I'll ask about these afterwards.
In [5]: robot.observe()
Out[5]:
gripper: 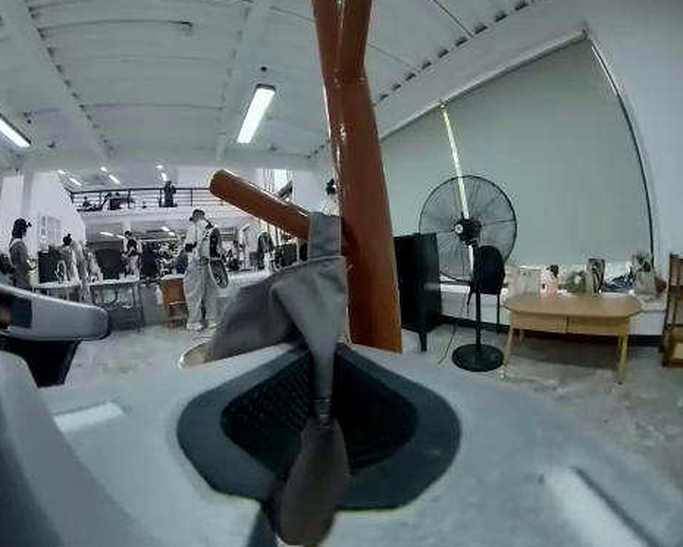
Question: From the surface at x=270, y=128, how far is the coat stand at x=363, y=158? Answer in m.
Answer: 3.52 m.

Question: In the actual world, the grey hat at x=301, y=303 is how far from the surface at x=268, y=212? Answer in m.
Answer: 0.06 m.

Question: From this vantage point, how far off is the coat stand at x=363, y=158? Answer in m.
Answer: 0.12 m.

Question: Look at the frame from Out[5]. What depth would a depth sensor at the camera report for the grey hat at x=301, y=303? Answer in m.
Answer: 0.11 m.

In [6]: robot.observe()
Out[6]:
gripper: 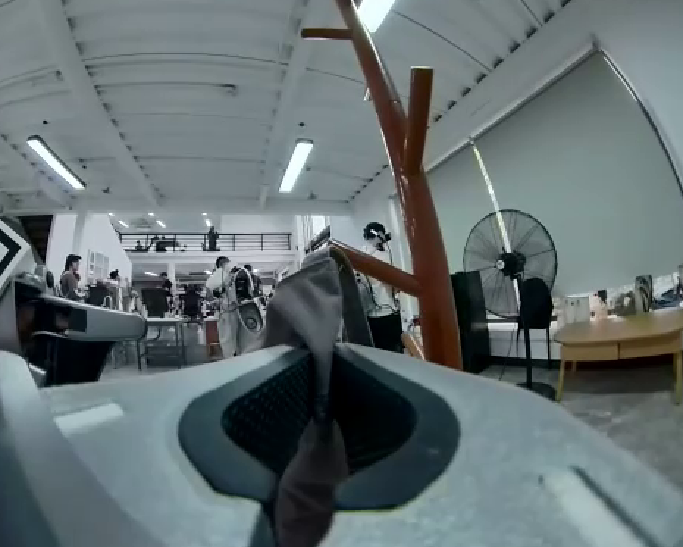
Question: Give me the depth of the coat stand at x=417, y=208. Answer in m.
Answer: 0.19 m.

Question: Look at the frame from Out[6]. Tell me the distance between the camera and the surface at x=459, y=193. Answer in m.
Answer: 2.54 m.

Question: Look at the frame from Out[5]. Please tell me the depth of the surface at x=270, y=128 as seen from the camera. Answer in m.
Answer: 2.77 m.

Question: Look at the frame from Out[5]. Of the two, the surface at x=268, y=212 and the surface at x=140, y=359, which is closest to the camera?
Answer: The surface at x=268, y=212.

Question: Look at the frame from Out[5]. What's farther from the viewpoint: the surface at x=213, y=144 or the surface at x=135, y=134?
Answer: The surface at x=213, y=144.

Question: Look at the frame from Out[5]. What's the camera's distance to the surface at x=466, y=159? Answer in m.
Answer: 2.08 m.

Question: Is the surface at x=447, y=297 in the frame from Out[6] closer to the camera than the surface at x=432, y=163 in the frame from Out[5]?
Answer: Yep.

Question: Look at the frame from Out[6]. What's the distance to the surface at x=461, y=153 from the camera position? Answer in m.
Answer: 2.38 m.

